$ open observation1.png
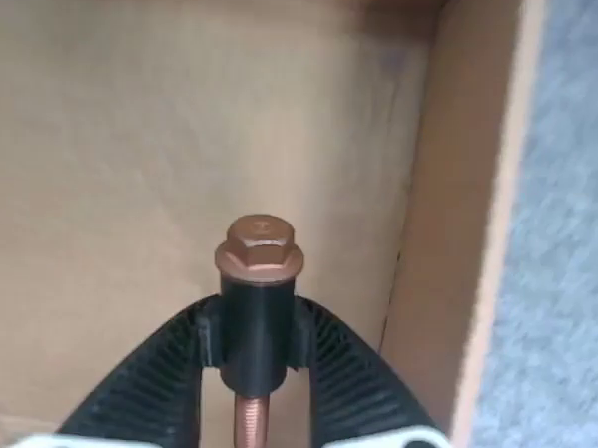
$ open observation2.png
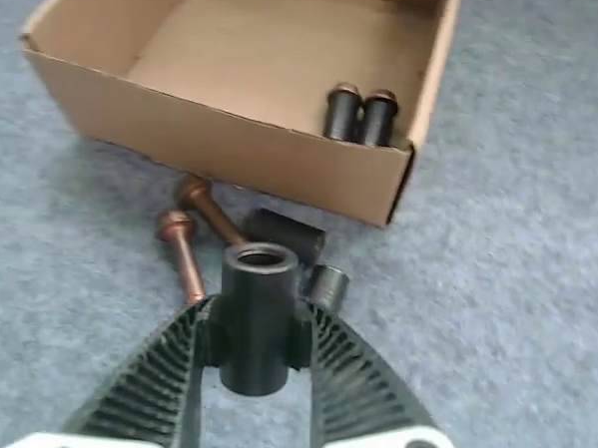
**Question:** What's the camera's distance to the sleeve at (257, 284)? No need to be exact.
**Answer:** About 11 cm.

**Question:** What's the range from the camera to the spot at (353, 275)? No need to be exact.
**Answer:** About 22 cm.

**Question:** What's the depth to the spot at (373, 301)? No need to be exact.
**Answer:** About 21 cm.

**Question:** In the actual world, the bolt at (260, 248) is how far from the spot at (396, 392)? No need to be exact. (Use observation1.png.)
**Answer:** About 4 cm.

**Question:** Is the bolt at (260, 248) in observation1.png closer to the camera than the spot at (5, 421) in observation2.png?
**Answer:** Yep.

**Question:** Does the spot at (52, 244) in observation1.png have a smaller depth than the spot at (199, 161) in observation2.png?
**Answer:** Yep.

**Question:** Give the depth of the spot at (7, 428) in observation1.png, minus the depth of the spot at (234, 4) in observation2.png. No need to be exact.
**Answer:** -14 cm.

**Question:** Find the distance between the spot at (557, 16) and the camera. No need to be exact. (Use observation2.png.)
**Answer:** About 32 cm.

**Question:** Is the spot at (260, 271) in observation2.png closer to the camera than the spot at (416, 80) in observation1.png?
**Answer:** Yep.

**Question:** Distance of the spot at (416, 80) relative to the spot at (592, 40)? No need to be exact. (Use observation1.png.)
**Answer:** About 7 cm.

